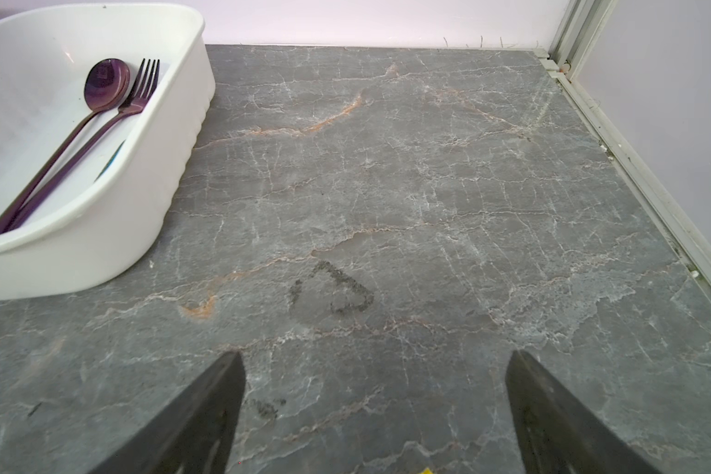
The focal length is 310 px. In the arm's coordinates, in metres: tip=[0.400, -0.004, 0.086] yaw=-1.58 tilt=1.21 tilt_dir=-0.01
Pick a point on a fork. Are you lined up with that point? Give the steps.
Fork: at (147, 79)
Where the gripper would land, going straight down: (370, 415)
Error right in the picture ~ -0.215 m
Error up in the picture ~ 0.248 m
Picture right, in the arm's axes = (cos(yaw), sin(yaw)) = (cos(-1.58), sin(-1.58)) = (-0.009, -1.000)
Picture up, in the arm's axes = (-sin(yaw), cos(yaw)) = (1.000, -0.009)
Move = error right * picture right + error up * picture up = -0.215 * (-0.009, -1.000) + 0.248 * (1.000, -0.009) = (0.250, 0.213) m
New position = tip + move = (0.400, -0.004) + (0.250, 0.213) = (0.650, 0.209) m
Distance to move = sqrt(0.250**2 + 0.213**2) = 0.328 m
Lined up (within 0.02 m)? 0.328 >= 0.02, so no
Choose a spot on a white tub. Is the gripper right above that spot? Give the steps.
White tub: at (49, 46)
Where the gripper would land, going straight down: (370, 415)
Error right in the picture ~ -0.285 m
Error up in the picture ~ 0.247 m
Picture right, in the arm's axes = (cos(yaw), sin(yaw)) = (cos(-1.58), sin(-1.58)) = (-0.009, -1.000)
Picture up, in the arm's axes = (-sin(yaw), cos(yaw)) = (1.000, -0.009)
Move = error right * picture right + error up * picture up = -0.285 * (-0.009, -1.000) + 0.247 * (1.000, -0.009) = (0.250, 0.283) m
New position = tip + move = (0.400, -0.004) + (0.250, 0.283) = (0.650, 0.279) m
Distance to move = sqrt(0.250**2 + 0.283**2) = 0.378 m
Lined up (within 0.02 m)? 0.378 >= 0.02, so no
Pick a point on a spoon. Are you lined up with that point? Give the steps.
Spoon: at (107, 80)
Where the gripper would land, going straight down: (370, 415)
Error right in the picture ~ -0.241 m
Error up in the picture ~ 0.234 m
Picture right, in the arm's axes = (cos(yaw), sin(yaw)) = (cos(-1.58), sin(-1.58)) = (-0.009, -1.000)
Picture up, in the arm's axes = (-sin(yaw), cos(yaw)) = (1.000, -0.009)
Move = error right * picture right + error up * picture up = -0.241 * (-0.009, -1.000) + 0.234 * (1.000, -0.009) = (0.236, 0.239) m
New position = tip + move = (0.400, -0.004) + (0.236, 0.239) = (0.636, 0.235) m
Distance to move = sqrt(0.236**2 + 0.239**2) = 0.336 m
Lined up (within 0.02 m)? 0.336 >= 0.02, so no
